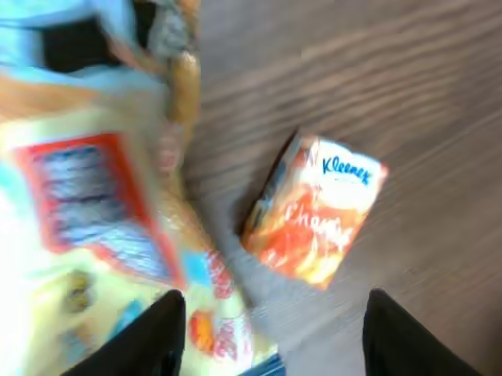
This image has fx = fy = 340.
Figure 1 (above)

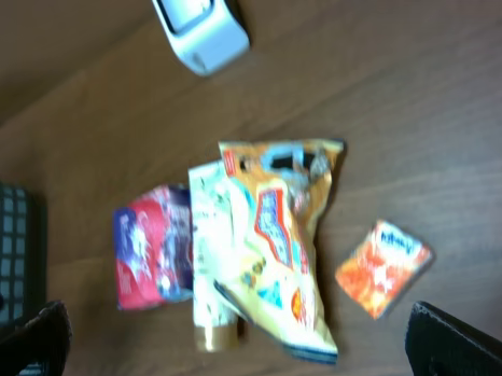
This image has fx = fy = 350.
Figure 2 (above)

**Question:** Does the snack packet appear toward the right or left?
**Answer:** right

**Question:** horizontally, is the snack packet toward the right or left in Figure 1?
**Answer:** left

